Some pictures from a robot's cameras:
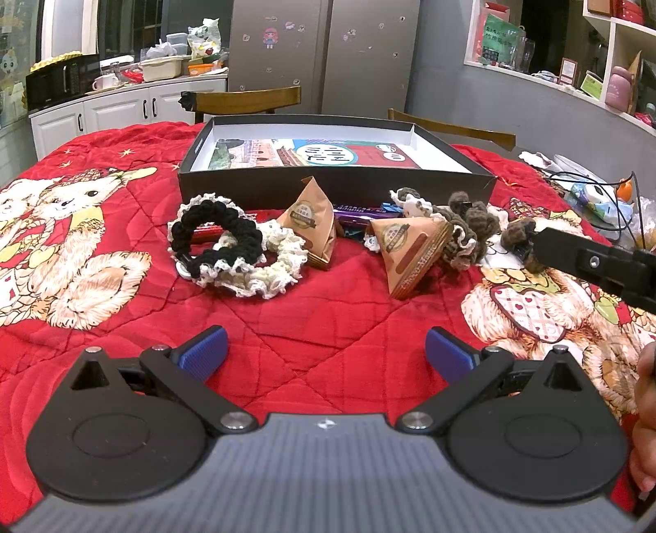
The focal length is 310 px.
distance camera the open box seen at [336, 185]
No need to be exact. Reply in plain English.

I'd estimate 11 inches.

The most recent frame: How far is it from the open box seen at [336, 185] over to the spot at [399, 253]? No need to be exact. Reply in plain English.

Just about 4 inches.

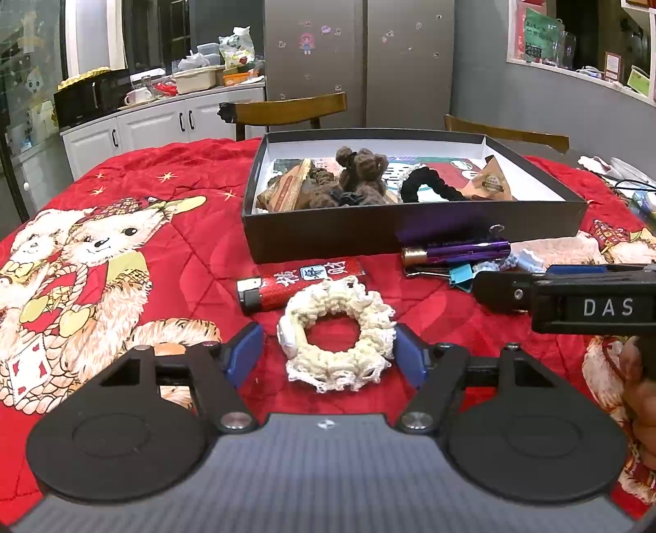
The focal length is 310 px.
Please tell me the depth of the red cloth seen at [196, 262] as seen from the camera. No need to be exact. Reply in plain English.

The red cloth seen at [196, 262] sits about 9 inches away.

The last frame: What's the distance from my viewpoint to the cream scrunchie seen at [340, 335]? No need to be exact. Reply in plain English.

About 6 inches from the camera.

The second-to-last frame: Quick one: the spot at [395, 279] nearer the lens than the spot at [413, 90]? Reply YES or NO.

YES

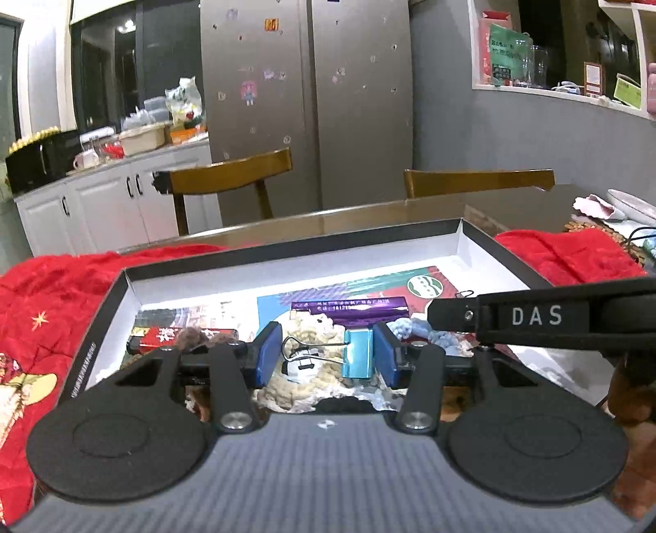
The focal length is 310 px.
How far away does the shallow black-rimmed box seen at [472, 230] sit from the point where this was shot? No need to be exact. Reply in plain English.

Looks like 11 inches.

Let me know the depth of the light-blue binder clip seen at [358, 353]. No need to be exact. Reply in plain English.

6 inches from the camera.

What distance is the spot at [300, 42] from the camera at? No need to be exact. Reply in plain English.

41 inches.

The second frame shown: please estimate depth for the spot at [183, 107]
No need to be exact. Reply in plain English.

58 inches from the camera.

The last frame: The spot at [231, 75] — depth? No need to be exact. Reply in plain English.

It's roughly 40 inches from the lens.

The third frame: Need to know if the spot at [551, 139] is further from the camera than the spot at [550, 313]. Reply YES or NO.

YES

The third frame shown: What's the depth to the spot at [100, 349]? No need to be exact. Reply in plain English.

It's 7 inches away.

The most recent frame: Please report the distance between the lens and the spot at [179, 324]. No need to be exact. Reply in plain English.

It's 9 inches away.

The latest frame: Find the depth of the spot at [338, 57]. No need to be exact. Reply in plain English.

Roughly 43 inches from the viewpoint.

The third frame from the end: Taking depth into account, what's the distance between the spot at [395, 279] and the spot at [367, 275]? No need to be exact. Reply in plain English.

The distance is about 1 inch.

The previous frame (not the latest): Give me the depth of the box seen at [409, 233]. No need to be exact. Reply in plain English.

Approximately 9 inches.

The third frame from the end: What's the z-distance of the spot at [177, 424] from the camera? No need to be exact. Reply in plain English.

About 2 inches.

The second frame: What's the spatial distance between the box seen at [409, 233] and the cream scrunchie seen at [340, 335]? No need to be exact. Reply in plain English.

Somewhere around 4 inches.

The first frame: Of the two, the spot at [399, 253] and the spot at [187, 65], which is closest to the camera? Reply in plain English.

It's the spot at [399, 253].

